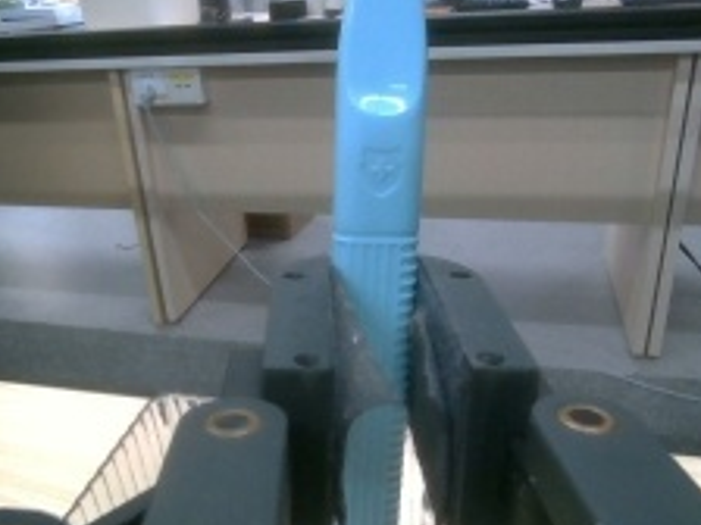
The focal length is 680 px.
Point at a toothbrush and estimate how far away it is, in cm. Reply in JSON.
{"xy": [380, 42], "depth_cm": 8.7}
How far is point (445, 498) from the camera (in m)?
0.080
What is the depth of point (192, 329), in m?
1.841
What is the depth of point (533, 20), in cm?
89.5
